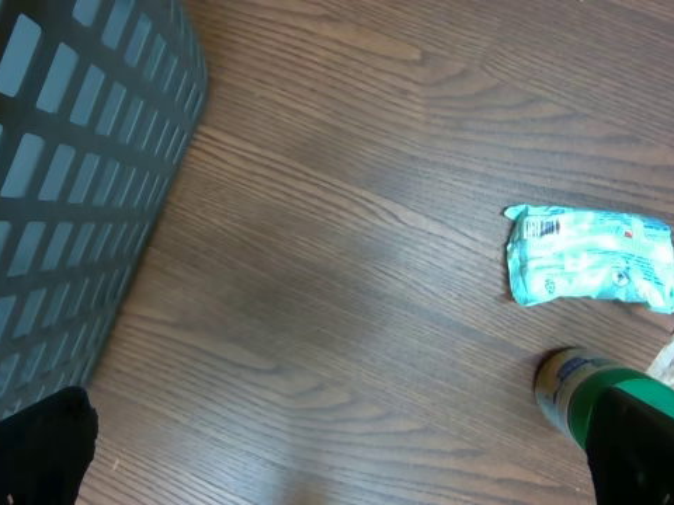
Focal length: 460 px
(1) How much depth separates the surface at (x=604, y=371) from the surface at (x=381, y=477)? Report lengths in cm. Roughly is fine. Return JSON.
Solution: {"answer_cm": 7}
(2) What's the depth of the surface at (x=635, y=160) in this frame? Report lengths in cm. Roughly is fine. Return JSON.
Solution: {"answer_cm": 37}
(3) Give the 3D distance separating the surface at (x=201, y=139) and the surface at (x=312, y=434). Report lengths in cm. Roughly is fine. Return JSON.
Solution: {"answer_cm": 27}
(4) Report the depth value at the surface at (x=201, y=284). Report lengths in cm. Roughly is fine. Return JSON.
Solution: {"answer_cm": 39}
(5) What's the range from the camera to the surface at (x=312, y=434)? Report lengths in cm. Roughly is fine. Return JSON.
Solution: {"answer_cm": 39}
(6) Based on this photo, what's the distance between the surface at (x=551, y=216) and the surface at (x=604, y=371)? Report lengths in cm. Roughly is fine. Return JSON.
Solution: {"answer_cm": 12}
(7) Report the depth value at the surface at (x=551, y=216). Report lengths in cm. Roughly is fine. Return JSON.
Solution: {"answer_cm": 35}
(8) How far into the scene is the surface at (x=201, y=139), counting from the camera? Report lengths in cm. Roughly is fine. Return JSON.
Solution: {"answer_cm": 38}
